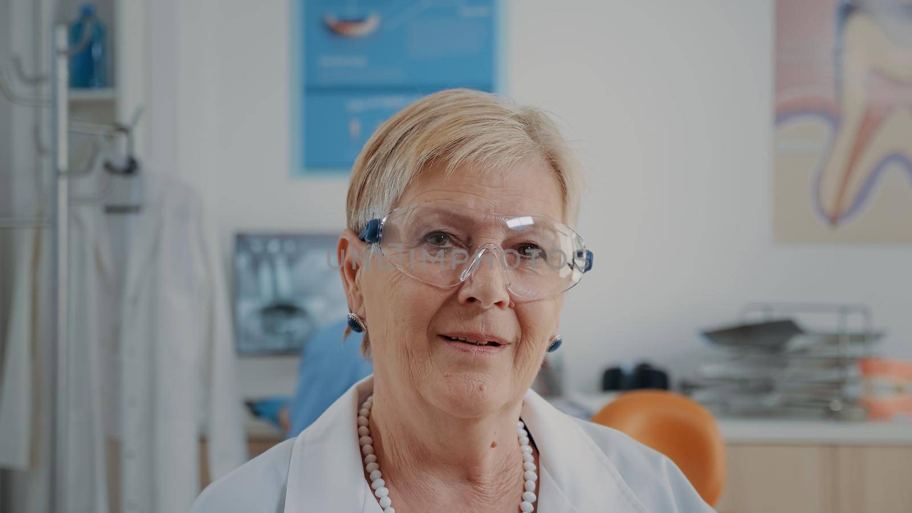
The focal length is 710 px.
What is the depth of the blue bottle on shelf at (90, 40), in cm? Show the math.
Opposite edges: (88, 2), (88, 89)
Actual span: about 30.5 cm
Span in pixels = 89 - 2 = 87 px
Depth = focal length * actual span / span in pixels = 710 * 30.5 / 87 = 248.9 cm
